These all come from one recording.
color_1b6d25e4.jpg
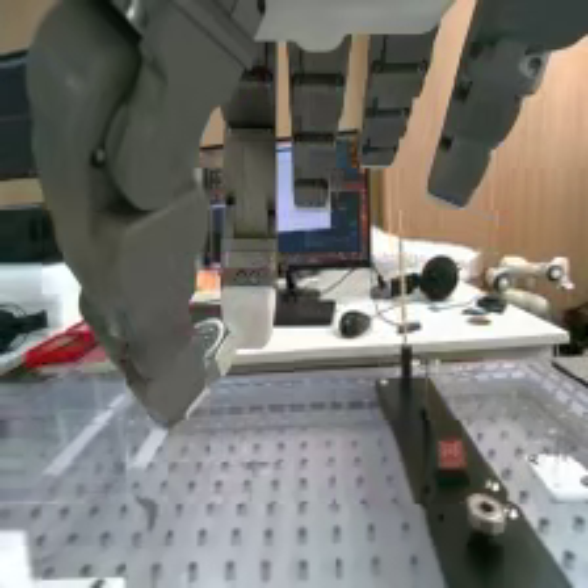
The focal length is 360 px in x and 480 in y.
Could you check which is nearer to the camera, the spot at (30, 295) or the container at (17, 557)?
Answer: the container at (17, 557)
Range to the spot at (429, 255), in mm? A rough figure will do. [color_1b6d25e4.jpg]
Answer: about 1188 mm
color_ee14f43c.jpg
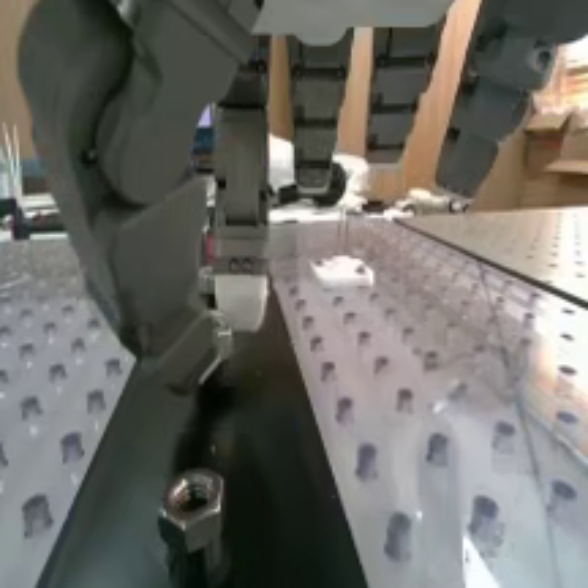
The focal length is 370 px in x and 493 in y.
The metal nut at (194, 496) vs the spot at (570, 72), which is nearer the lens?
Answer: the metal nut at (194, 496)
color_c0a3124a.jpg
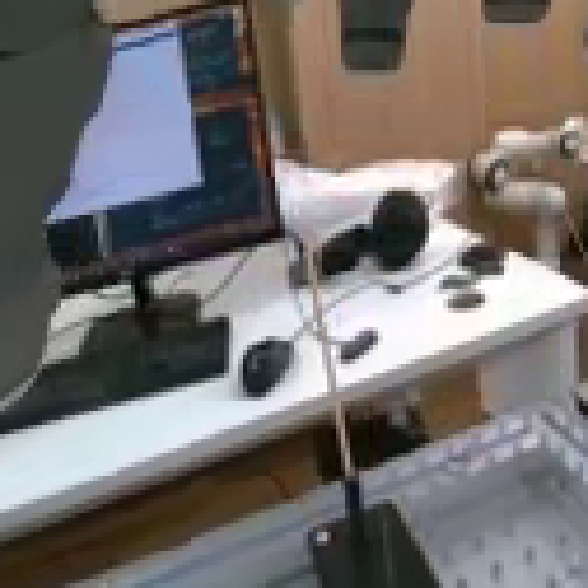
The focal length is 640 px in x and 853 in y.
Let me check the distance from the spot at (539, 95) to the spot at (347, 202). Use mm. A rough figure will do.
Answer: about 2008 mm
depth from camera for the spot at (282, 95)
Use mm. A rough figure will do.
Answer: about 2607 mm
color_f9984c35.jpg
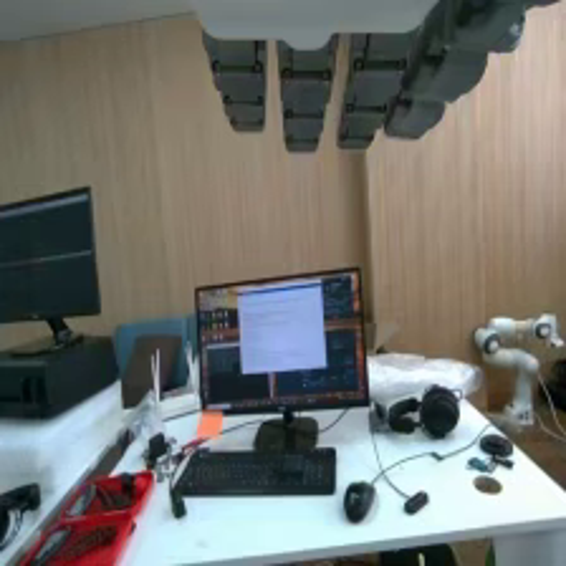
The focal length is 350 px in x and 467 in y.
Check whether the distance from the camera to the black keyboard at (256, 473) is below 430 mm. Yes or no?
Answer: no
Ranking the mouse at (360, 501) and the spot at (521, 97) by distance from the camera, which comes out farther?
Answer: the spot at (521, 97)
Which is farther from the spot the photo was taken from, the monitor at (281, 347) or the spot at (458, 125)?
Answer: the spot at (458, 125)
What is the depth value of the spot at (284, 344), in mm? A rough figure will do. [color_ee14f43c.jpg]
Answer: about 170 mm
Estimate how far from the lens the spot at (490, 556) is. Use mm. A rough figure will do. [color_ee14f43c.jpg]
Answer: about 89 mm
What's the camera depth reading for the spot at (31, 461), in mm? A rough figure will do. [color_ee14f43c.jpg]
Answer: about 123 mm
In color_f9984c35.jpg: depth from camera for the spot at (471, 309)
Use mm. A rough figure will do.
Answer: about 2534 mm
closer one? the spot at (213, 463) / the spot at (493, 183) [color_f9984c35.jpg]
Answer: the spot at (213, 463)
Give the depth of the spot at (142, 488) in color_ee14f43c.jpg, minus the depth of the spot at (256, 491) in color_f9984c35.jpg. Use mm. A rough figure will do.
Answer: -800 mm
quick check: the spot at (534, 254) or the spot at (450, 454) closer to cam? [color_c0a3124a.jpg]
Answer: the spot at (450, 454)
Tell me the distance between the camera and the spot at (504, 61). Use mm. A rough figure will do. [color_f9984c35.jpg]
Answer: about 2470 mm
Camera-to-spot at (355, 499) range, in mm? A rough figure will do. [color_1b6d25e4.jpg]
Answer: about 287 mm
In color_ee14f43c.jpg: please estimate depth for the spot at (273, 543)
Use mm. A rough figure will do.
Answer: about 85 mm
